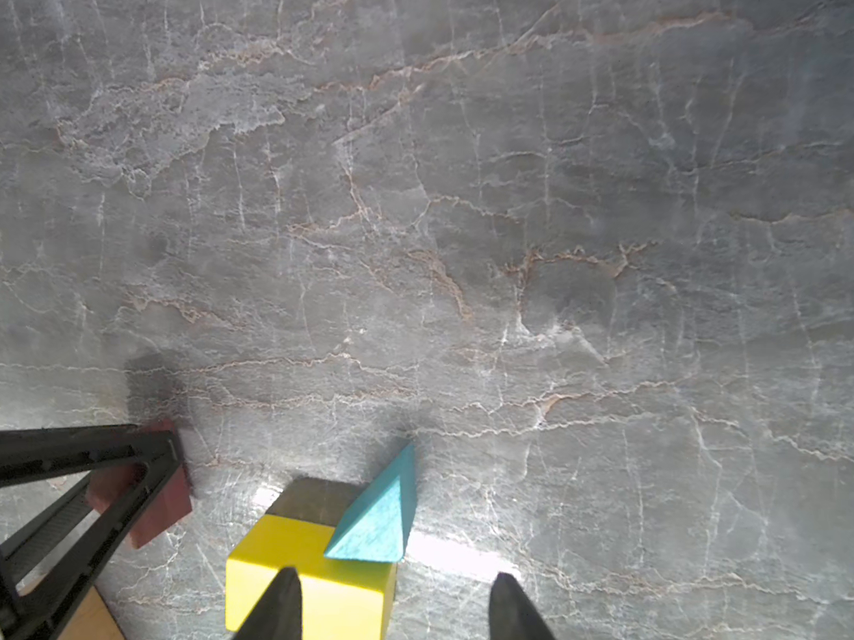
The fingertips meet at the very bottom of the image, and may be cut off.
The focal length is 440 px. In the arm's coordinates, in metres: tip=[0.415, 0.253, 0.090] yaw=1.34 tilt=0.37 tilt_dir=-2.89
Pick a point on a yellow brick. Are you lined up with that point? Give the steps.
Yellow brick: at (348, 588)
Going straight down, the gripper lands at: (425, 460)
Gap right in the picture ≈ -0.024 m
Gap up in the picture ≈ -0.035 m
Picture right, in the arm's axes = (cos(yaw), sin(yaw)) = (cos(1.34), sin(1.34)) = (0.229, 0.973)
Picture up, in the arm's axes = (-sin(yaw), cos(yaw)) = (-0.973, 0.229)
Move = gap right × picture right + gap up × picture up = -0.024 × (0.229, 0.973) + (-0.035) × (-0.973, 0.229) = (0.029, -0.031) m
Target = tip + move = (0.415, 0.253) + (0.029, -0.031) = (0.444, 0.222) m
Length of the move = √(0.029² + (-0.031)²) = 0.042 m
Lined up (within 0.02 m)? 0.042 ≥ 0.02, so no
